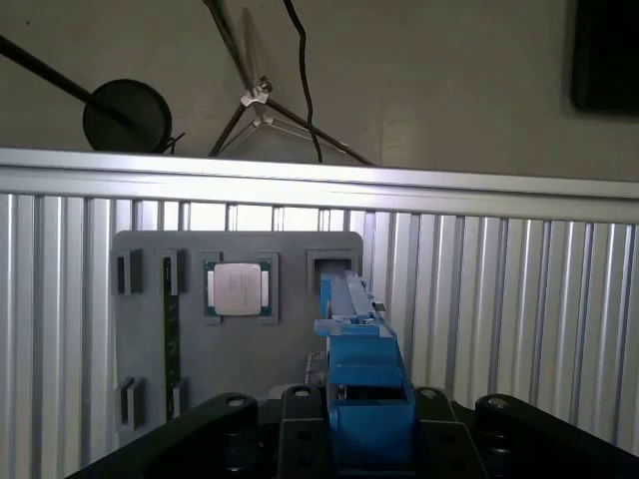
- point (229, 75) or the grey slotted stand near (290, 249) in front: grey slotted stand near (290, 249)
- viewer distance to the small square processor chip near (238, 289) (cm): 31.5
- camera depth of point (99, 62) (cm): 110.8
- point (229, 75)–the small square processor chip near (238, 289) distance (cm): 98.9
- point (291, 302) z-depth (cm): 32.7
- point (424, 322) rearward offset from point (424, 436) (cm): 26.2
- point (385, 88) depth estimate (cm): 117.0
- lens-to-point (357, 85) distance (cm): 116.4
